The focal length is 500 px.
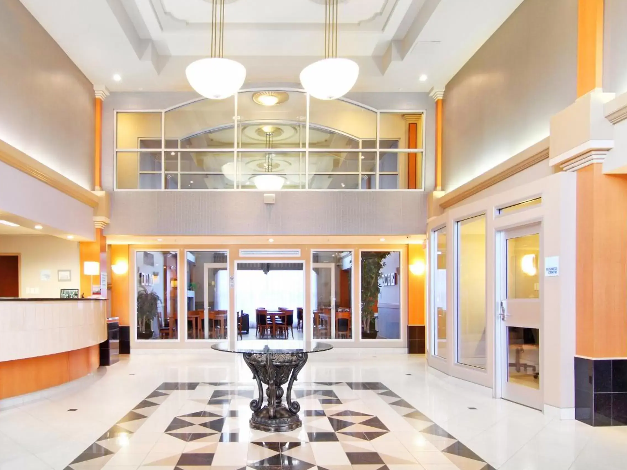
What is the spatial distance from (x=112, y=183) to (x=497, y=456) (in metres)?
8.38

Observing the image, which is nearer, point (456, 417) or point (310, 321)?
point (456, 417)

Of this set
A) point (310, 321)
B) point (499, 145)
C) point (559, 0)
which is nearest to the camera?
point (559, 0)

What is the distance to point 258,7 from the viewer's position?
7775 mm

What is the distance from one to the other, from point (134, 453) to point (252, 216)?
19.8 ft

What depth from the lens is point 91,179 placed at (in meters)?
9.47

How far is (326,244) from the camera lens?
37.0 ft

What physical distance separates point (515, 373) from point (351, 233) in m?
4.28

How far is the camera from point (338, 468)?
389 centimetres

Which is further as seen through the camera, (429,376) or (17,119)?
(429,376)

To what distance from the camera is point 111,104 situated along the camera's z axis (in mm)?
9935

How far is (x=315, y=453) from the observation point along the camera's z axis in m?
4.24

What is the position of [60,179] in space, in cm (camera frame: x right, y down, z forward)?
(-404, -88, 776)

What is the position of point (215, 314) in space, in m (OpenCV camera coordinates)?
(-2.21, 1.79, 11.11)

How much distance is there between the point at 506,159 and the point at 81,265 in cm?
786

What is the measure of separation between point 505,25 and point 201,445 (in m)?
6.96

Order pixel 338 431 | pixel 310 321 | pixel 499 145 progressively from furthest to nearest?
pixel 310 321
pixel 499 145
pixel 338 431

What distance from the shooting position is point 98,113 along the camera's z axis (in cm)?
973

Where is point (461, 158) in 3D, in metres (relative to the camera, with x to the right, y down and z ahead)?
(2.61, -1.36, 8.96)

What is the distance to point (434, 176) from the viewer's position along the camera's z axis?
10.0 m

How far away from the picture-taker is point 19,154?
6.49 m

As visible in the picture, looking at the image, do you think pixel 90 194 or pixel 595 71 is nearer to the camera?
pixel 595 71

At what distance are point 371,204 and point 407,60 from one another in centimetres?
275
